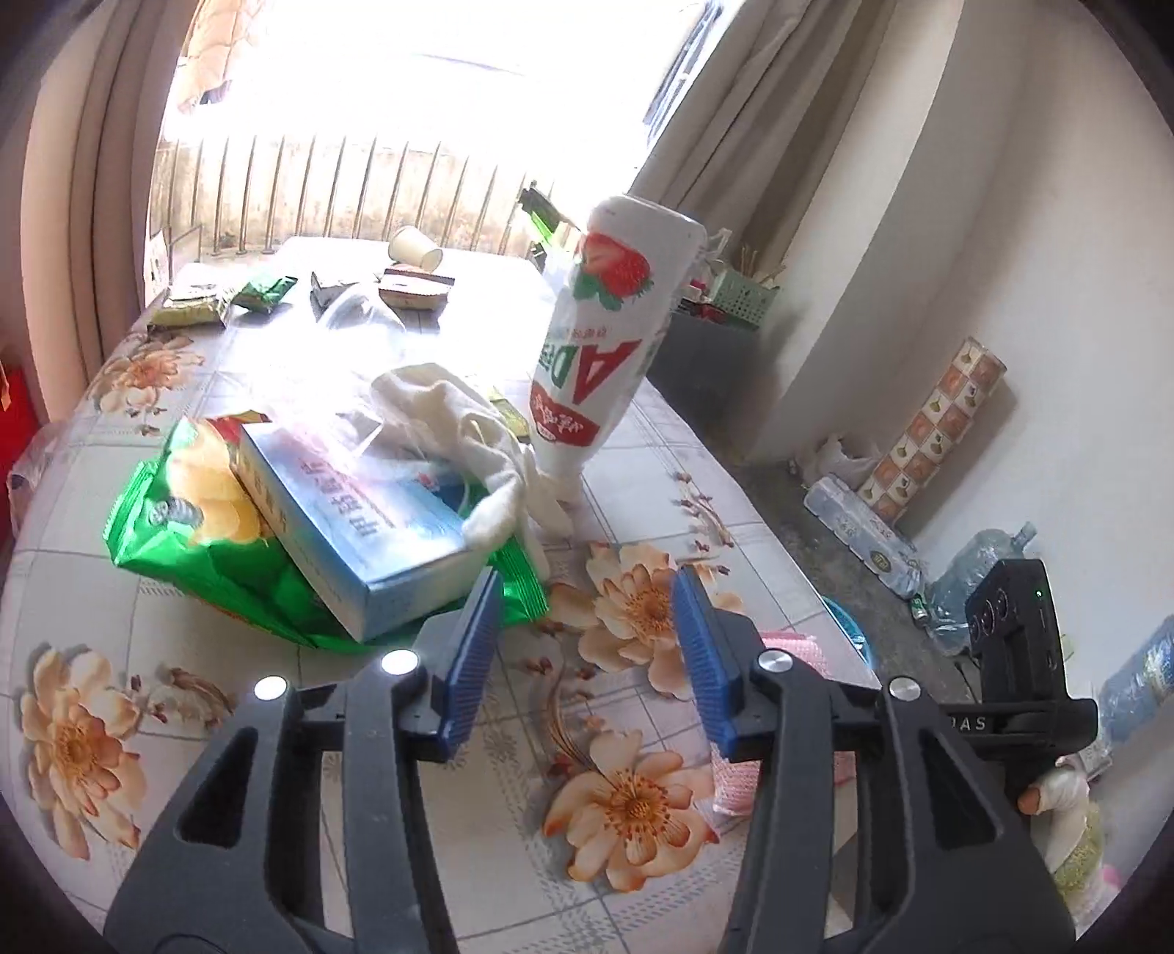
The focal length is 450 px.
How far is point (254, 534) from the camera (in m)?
0.151
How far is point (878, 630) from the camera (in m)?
1.042
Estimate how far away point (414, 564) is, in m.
0.154
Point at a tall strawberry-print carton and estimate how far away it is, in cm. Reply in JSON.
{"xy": [642, 249], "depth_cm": 19.5}
